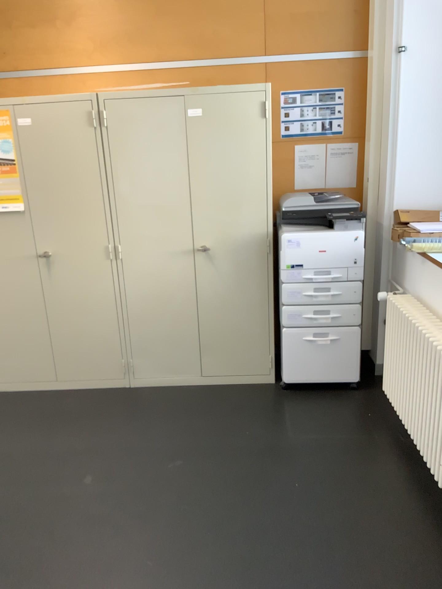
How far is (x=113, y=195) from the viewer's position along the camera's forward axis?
9.97 ft

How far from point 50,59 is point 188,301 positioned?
72.8 inches

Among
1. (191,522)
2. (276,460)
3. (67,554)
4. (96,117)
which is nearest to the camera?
(67,554)

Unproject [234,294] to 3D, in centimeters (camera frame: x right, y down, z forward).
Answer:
(10, 4, 319)

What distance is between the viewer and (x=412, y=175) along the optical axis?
119 inches

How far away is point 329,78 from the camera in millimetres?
3279

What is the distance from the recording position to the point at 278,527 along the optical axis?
6.86ft

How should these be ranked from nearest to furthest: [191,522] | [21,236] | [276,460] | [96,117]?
[191,522]
[276,460]
[96,117]
[21,236]

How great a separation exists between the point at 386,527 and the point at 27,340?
2457mm

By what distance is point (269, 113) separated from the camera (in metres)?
2.89

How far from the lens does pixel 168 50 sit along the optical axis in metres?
3.25

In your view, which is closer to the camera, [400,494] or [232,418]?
[400,494]

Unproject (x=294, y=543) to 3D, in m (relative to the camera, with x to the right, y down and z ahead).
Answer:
(0.30, 1.03, 2.00)

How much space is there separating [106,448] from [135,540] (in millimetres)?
720

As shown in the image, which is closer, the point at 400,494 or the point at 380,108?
the point at 400,494

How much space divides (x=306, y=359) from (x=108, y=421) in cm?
129

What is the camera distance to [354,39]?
3229 mm

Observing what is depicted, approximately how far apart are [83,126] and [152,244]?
31.6 inches

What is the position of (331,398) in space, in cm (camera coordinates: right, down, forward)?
(70, 70, 312)

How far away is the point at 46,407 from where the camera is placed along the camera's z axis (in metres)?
3.17

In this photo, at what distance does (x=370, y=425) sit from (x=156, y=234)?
1.70 m

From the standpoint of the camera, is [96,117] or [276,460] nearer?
[276,460]

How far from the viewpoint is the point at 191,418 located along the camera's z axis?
2.96m
